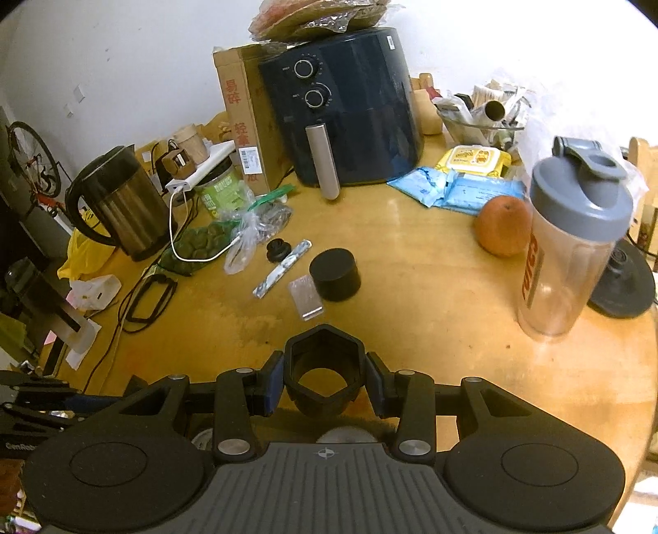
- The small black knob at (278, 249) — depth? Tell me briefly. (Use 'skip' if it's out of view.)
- 18.6 in, roughly.
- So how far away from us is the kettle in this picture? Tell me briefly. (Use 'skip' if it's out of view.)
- Roughly 22.3 in from the viewpoint.
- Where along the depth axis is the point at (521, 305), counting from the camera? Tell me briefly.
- 10.9 in.
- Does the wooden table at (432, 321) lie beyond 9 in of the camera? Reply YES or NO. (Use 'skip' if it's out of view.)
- YES.
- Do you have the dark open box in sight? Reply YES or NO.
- NO.
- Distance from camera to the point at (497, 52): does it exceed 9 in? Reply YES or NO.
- YES.
